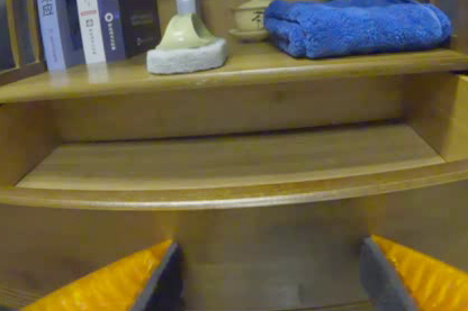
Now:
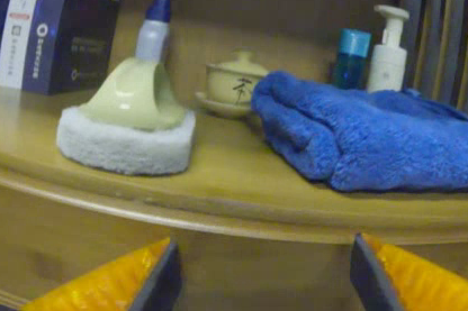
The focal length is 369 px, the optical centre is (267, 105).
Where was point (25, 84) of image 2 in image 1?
[107, 56]
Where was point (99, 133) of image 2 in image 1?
[171, 54]
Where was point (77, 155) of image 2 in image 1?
[161, 70]
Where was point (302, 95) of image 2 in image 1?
[286, 10]
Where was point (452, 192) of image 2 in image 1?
[396, 50]
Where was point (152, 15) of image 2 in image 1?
out of view
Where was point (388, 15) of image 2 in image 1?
out of view
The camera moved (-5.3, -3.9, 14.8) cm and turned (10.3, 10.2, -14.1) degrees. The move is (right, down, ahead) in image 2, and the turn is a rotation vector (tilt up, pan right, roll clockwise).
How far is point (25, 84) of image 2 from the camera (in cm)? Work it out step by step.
Same point in image 1: (107, 56)
Lens distortion: too large to triangulate
Estimated depth: about 31.0 cm
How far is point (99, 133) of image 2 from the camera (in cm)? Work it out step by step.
Same point in image 1: (171, 54)
Lens distortion: too large to triangulate
Estimated depth: about 16.1 cm
